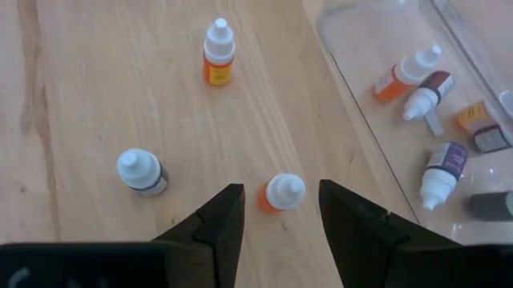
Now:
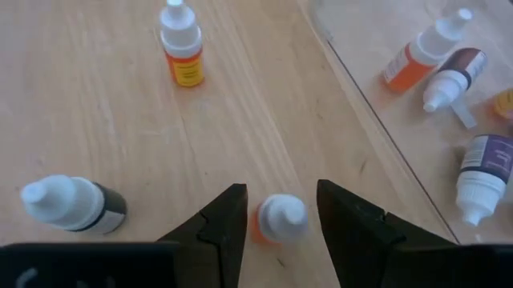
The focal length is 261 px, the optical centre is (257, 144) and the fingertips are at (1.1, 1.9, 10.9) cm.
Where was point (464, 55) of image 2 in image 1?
[437, 77]
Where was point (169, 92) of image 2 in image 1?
[201, 88]
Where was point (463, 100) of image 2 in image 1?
[435, 112]
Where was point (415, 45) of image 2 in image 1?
[399, 67]
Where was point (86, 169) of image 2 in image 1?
[135, 145]
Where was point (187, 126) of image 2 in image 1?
[215, 116]
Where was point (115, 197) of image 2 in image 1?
[163, 169]
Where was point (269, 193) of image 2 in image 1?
[277, 172]
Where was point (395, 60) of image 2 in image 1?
[384, 77]
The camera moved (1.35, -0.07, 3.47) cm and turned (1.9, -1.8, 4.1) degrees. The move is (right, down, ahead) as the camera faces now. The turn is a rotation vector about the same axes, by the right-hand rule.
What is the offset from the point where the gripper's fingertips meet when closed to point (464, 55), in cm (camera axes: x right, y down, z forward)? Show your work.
Same point in image 1: (437, 77)
Lens distortion: small
With the camera's turn undone = (437, 77) rotated by (-1.9, 1.8, -4.1) degrees = (443, 72)
Disparity in x = 443 − 464 = -21 px
Pixels from centre = 443 − 257 = 186 px
Depth = (focal length × move right − pixels from centre × move ahead) / disparity = (261 × 1.35 − 186 × 3.47) / (-21) = (352.35 − 645.42) / (-21) = -293.07 / (-21) = 14.0 cm
Right of the camera ≈ 11.3 cm
Down from the camera ≈ -4.9 cm
From the fingertips = (right, down, depth) − fingertips = (11.3, -4.9, 14.0) − (1.1, 1.9, 10.9) = (10.2, -6.8, 3.1) cm
Would the fingertips close on that exact spot? no
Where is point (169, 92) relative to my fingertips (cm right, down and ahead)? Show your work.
Same point in image 1: (201, 88)
Lens distortion: small
With the camera's turn undone = (201, 88) rotated by (-1.9, 1.8, -4.1) degrees = (206, 101)
Disparity in x = 206 − 169 = 37 px
Pixels from centre = 206 − 257 = -51 px
Depth = (focal length × move right − pixels from centre × move ahead) / disparity = (261 × 1.35 − (-51) × 3.47) / 37 = (352.35 − (-176.97)) / 37 = 529.32 / 37 = 14.3 cm
Right of the camera = (x − centre x) × depth / focal length = (169 − 257) × 14.3 / 261 = -4.8 cm
Down from the camera = (y − centre y) × depth / focal length = (92 − 144) × 14.3 / 261 = -2.8 cm
From the fingertips = (right, down, depth) − fingertips = (-4.8, -2.8, 14.3) − (1.1, 1.9, 10.9) = (-5.9, -4.7, 3.4) cm
Would the fingertips close on that exact spot? no
